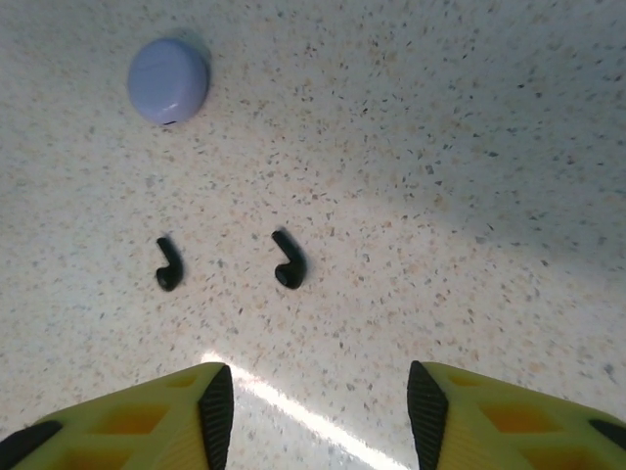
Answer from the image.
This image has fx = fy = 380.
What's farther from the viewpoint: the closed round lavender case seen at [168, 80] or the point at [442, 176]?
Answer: The closed round lavender case seen at [168, 80].
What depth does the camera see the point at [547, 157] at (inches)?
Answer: About 6.5 inches.
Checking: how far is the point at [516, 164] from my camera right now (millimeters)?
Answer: About 170 millimeters.
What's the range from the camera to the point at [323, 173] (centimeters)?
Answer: About 20.0 centimeters.
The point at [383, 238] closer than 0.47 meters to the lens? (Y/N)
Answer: Y.
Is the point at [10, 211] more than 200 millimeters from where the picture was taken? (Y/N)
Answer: Y.
